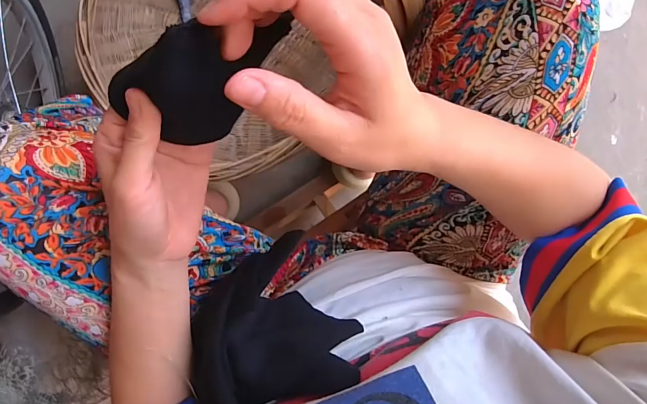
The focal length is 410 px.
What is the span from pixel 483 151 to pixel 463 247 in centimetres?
15.9

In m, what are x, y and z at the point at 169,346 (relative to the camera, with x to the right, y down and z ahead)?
(-0.107, 0.104, 0.265)

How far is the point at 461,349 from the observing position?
0.233 meters

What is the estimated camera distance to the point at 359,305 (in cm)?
33.4

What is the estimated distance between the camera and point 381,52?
0.154 metres

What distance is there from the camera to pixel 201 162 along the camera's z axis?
0.817 ft

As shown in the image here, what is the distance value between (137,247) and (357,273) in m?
0.203

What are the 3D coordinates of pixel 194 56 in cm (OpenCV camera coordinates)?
(-5.5, -6.4, 16.5)

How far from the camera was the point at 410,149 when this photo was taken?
0.202 m

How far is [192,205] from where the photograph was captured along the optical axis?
9.56 inches

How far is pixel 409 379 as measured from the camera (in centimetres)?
21.3

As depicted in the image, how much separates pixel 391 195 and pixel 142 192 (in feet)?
0.819

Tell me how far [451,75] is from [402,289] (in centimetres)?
17.9

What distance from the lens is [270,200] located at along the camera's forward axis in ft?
2.316

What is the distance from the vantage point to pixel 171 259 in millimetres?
242

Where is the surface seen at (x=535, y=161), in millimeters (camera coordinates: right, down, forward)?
(140, -26, 242)
